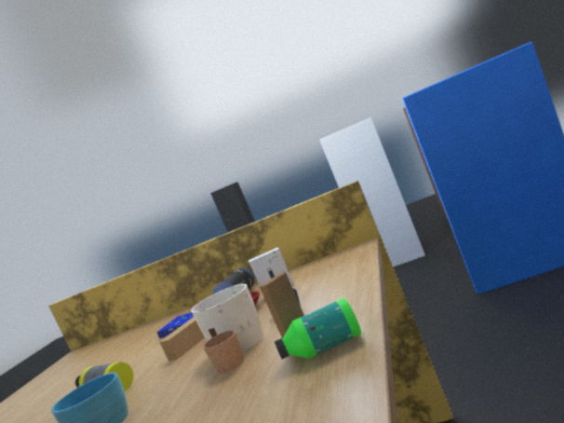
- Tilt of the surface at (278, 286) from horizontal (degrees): 90
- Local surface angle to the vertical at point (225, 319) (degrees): 2
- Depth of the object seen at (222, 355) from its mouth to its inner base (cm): 4.9
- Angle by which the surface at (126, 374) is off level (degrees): 90
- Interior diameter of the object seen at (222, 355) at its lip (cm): 5.8
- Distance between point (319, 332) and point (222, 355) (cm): 20.3
